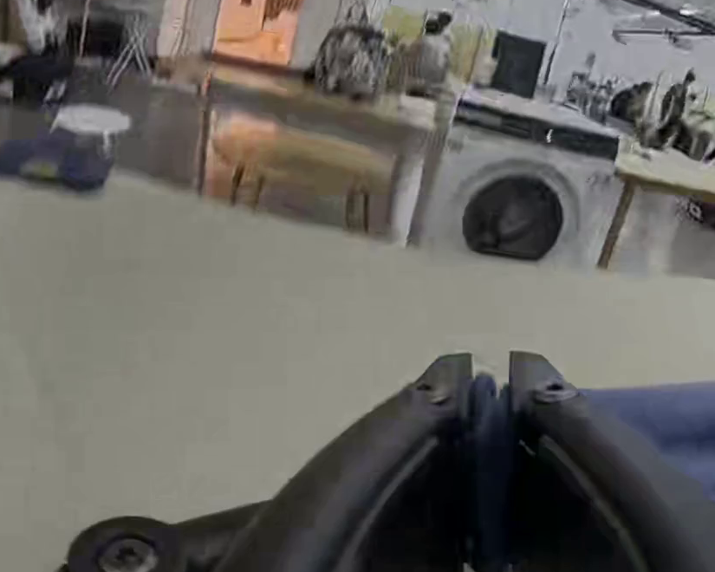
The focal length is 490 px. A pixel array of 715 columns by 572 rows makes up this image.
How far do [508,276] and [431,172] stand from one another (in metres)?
0.64

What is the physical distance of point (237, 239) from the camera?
94.8 cm

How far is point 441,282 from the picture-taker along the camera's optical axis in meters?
0.96

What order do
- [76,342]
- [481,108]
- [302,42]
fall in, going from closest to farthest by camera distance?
[76,342]
[481,108]
[302,42]

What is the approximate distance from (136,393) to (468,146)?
48.86 inches

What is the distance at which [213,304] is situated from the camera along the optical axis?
74.8 centimetres

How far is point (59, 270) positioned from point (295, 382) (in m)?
0.40

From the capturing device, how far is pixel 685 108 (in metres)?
5.46

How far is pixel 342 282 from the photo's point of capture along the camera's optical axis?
35.41 inches

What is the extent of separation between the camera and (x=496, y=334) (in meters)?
0.82

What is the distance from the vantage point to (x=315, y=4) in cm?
567.8

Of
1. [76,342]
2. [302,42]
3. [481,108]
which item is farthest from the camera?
[302,42]

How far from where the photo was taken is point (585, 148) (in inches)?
56.72

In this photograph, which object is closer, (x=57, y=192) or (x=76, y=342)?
(x=76, y=342)

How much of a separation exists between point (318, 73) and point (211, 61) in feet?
1.46

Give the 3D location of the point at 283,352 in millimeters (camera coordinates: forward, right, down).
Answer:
(696, -103, 94)

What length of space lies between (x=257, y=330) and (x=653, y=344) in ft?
2.30

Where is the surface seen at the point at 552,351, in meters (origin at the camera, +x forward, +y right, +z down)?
(0.796, 0.319, 0.122)

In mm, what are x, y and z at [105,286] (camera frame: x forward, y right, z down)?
(705, -379, 22)

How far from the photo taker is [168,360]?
0.62 metres

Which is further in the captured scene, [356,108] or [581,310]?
[356,108]

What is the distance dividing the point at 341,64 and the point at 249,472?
4.784 feet

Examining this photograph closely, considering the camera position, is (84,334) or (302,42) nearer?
(84,334)
